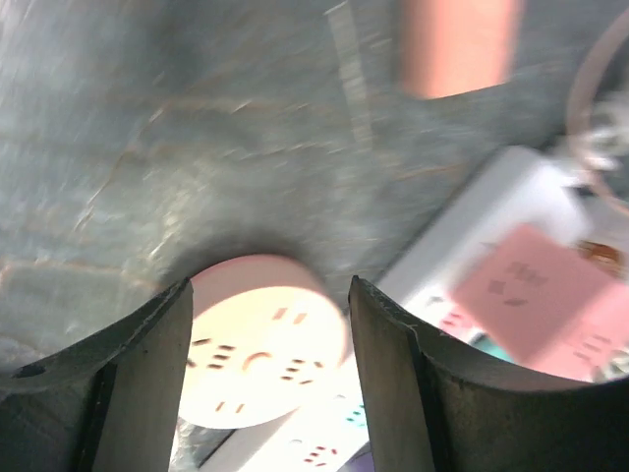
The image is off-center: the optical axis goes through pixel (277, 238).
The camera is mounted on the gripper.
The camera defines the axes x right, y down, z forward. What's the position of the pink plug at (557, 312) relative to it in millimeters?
134, 35, 202

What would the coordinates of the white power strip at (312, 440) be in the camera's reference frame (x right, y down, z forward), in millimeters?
22, 131, 275

